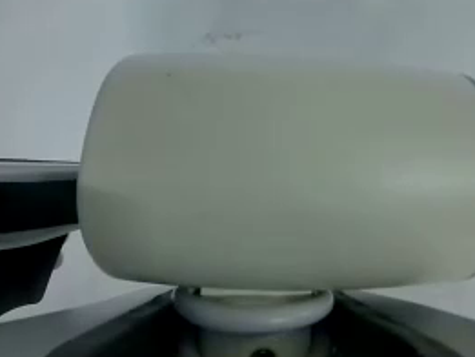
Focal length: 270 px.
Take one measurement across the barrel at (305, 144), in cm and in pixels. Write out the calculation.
Real size ≈ 6.0 cm
Opposite edges: (301, 288), (308, 61)
Apparent size = √((308 − 301)² + (288 − 61)²) = 227 px
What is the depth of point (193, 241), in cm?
6.1
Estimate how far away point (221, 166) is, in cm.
6.0
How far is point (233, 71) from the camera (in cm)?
6.8
